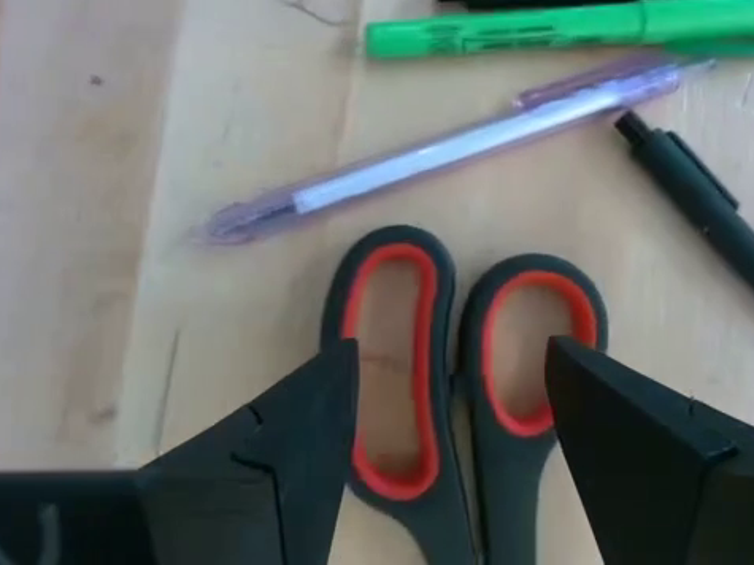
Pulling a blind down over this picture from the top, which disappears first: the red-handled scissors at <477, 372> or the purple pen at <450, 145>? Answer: the purple pen
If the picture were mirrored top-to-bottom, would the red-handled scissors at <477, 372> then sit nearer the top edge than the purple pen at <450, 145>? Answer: yes
